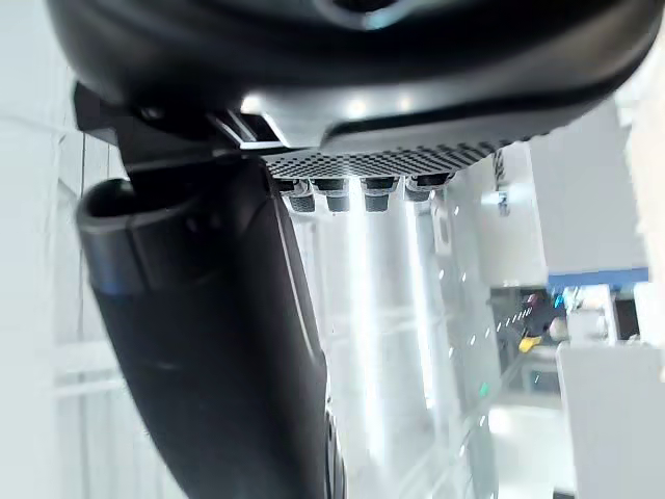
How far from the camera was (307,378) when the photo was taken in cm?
7.2

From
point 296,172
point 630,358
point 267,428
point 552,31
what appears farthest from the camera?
point 630,358

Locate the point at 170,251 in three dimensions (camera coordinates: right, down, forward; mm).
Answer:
(-26, 0, 48)

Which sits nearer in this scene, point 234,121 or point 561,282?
point 234,121

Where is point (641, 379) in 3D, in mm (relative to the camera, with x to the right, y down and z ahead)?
(873, 366, 896)

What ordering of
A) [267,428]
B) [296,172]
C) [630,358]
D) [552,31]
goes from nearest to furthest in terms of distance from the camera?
[552,31]
[267,428]
[296,172]
[630,358]

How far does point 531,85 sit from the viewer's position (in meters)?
0.047

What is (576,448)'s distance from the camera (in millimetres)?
971

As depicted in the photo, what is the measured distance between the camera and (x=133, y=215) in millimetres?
48

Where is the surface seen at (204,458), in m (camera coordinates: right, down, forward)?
(-0.027, 0.041, 0.062)

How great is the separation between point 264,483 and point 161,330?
0.143 ft

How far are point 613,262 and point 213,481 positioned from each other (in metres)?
1.229

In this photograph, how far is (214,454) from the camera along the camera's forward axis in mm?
62

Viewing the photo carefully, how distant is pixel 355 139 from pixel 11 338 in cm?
187.4

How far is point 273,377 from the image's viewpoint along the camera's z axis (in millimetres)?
63

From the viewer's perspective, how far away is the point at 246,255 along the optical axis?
55 mm

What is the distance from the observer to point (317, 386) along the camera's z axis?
0.258 ft

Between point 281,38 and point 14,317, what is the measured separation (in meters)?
1.873

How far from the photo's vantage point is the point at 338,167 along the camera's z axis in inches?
3.26

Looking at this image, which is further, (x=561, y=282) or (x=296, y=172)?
(x=561, y=282)

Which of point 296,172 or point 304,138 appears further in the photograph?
point 296,172

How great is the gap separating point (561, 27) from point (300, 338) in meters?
0.068
